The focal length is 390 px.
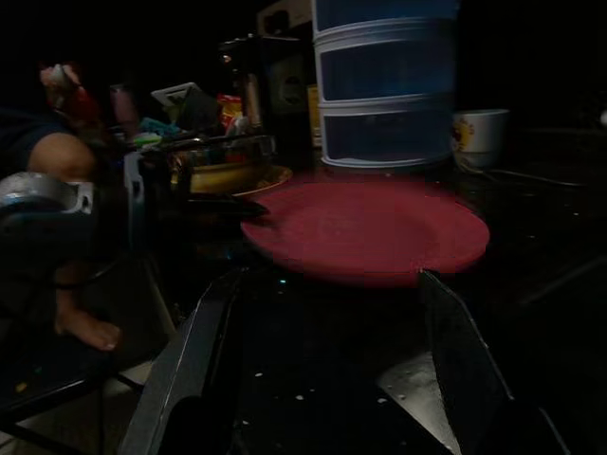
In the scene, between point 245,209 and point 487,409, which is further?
point 245,209

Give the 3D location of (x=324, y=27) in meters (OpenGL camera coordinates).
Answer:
(0.037, 0.316, -0.625)

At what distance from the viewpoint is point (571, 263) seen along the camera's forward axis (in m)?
0.328

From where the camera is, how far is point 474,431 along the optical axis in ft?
0.242

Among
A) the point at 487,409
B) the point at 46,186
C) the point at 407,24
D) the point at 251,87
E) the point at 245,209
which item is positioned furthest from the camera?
the point at 251,87

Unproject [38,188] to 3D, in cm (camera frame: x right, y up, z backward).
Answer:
(-17.7, 2.2, -25.8)

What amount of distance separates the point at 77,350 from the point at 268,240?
820 mm

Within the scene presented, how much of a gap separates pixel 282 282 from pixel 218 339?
8.77 inches

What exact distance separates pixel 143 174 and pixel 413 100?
0.442 meters

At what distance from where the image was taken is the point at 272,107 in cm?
91.2

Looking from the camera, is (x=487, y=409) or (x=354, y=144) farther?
(x=354, y=144)

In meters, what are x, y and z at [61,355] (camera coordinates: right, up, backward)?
(-0.555, -0.312, -0.881)

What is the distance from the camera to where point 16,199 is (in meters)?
0.248

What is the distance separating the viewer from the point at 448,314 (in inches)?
3.57

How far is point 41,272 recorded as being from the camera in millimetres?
278

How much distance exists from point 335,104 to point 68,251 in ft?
1.539

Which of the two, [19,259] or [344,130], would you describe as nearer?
[19,259]

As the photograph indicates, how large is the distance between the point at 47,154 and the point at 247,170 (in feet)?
2.419

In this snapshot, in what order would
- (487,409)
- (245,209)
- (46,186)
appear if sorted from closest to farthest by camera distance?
(487,409) → (46,186) → (245,209)

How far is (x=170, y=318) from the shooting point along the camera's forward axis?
27.0cm

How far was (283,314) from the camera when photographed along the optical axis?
0.257 metres

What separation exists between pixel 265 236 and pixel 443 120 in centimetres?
43.2

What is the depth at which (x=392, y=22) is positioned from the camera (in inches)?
22.13
